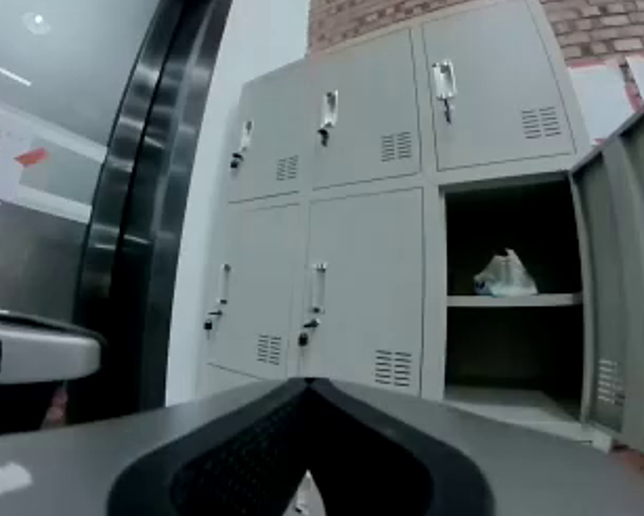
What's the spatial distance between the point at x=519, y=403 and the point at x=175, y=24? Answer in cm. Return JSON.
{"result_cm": 156.7}
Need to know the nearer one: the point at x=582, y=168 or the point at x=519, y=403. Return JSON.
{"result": "point at x=582, y=168"}
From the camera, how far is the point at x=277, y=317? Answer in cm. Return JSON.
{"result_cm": 72.6}
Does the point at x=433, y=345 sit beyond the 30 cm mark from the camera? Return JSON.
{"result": true}
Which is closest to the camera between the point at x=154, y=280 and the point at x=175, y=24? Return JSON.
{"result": "point at x=154, y=280"}
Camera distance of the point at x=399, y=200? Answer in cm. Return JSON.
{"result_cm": 62.2}
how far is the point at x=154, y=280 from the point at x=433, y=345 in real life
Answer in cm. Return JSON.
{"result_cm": 64.6}
